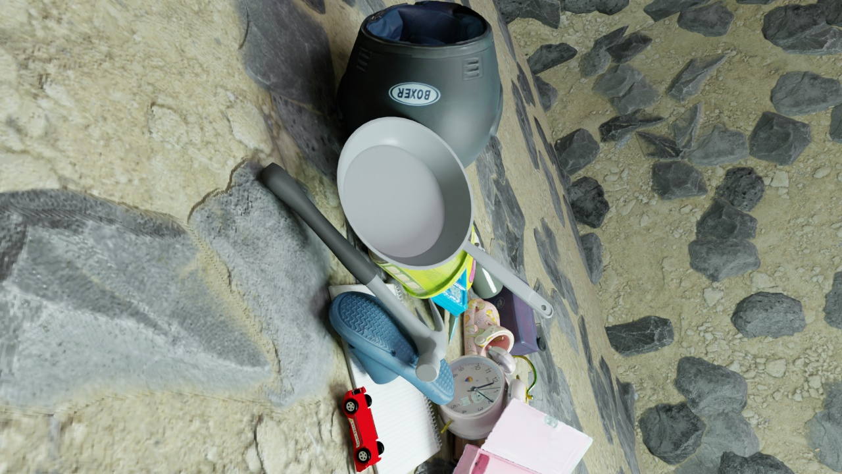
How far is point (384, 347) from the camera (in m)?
0.728
